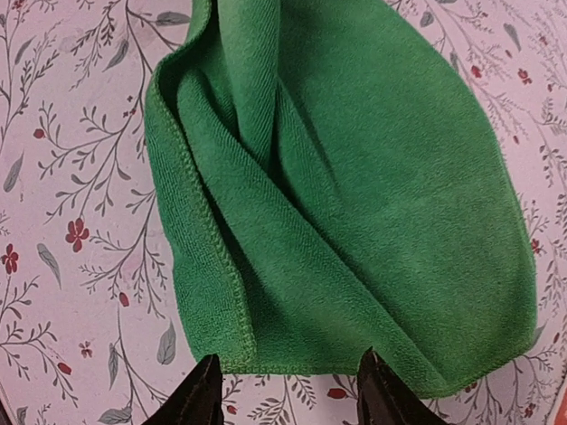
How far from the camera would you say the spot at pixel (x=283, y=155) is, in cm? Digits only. 15.6
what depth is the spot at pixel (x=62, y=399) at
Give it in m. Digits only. 0.140
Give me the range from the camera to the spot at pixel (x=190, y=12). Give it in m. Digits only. 0.172
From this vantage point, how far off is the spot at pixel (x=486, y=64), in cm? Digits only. 18.4
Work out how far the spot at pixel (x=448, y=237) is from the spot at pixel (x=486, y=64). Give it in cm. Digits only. 14.5
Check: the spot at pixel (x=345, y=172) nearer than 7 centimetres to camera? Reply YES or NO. NO
